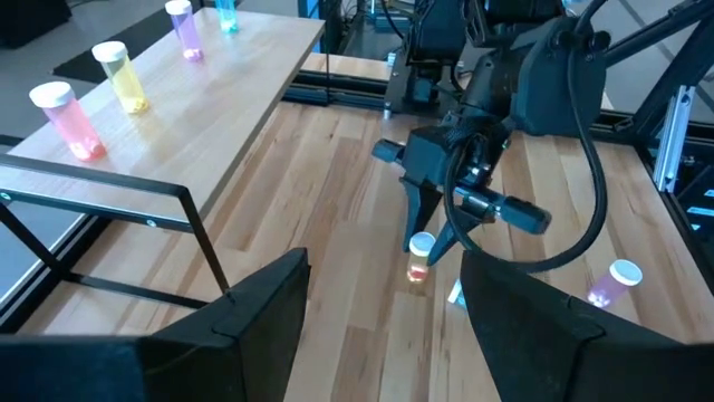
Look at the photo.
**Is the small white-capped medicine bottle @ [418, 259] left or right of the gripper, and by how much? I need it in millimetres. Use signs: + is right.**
+52

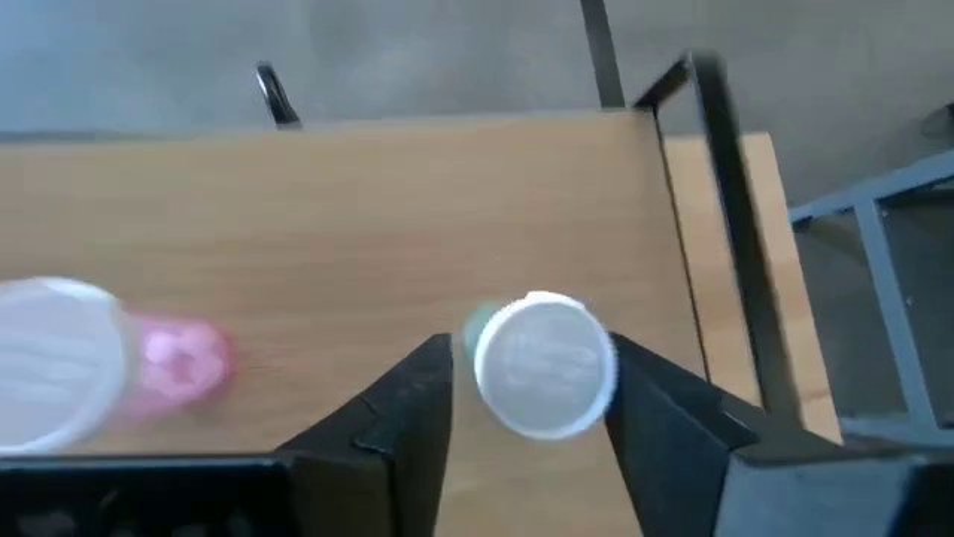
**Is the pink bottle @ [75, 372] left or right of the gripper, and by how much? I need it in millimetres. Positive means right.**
-76

